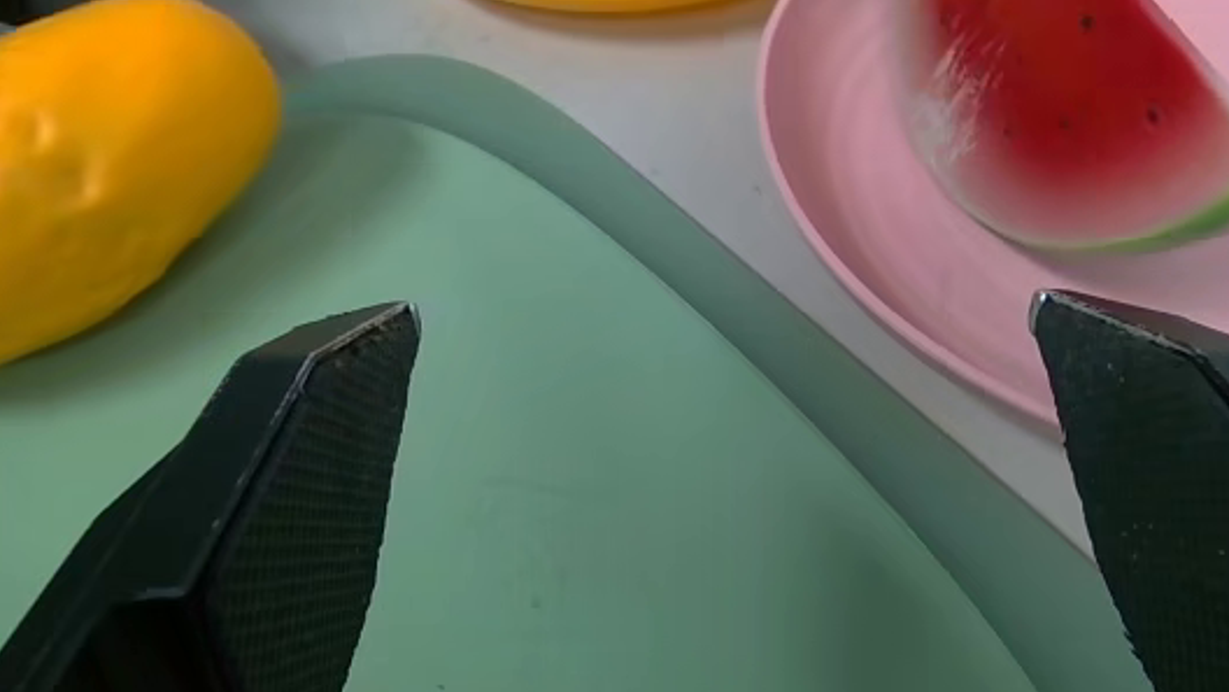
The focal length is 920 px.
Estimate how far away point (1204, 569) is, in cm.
7.2
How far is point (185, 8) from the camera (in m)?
0.20
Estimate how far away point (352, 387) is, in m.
0.08
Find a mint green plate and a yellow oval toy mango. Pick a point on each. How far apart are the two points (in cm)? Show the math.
Mint green plate: at (657, 613), depth ≈ 15.5 cm
Yellow oval toy mango: at (73, 152), depth ≈ 17.7 cm
Difference across the image ≈ 13.9 cm
Depth difference = 17.7 - 15.5 = 2.2 cm
Total distance = sqrt(difference across the image^2 + depth difference^2) = sqrt(13.9^2 + 2.2^2) = 14.1 cm
